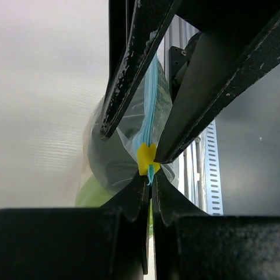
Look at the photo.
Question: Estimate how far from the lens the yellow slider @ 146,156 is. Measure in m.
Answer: The camera is 0.12 m from the yellow slider @ 146,156.

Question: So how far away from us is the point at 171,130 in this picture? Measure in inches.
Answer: Looks like 4 in.

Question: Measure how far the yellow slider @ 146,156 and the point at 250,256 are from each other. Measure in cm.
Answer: ~9 cm

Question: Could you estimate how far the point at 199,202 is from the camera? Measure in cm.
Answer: Around 43 cm.

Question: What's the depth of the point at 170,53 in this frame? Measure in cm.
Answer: I'd estimate 53 cm.

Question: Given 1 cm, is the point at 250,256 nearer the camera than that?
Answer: nope

